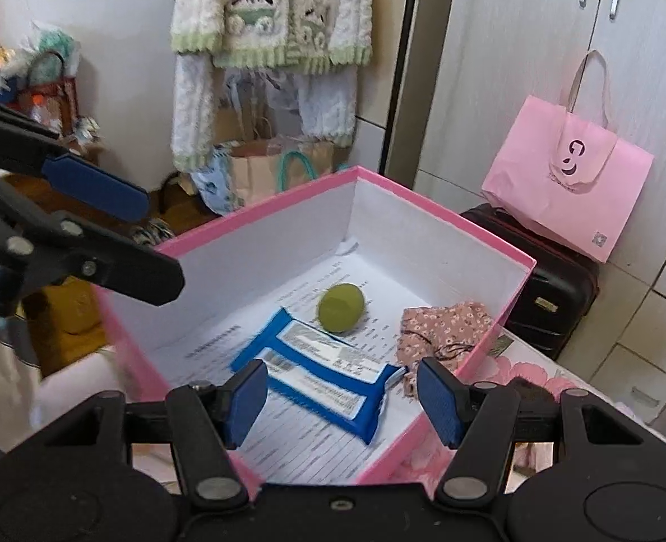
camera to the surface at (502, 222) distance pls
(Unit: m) around 0.886 m
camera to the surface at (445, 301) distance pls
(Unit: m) around 0.412 m
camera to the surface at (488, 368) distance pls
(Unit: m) around 0.377 m
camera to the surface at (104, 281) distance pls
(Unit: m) around 0.121 m
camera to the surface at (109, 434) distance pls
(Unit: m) around 0.071 m
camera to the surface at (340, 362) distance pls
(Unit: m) around 0.339 m
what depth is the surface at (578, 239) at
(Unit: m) around 0.744 m
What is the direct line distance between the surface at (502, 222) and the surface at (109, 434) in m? around 0.931 m
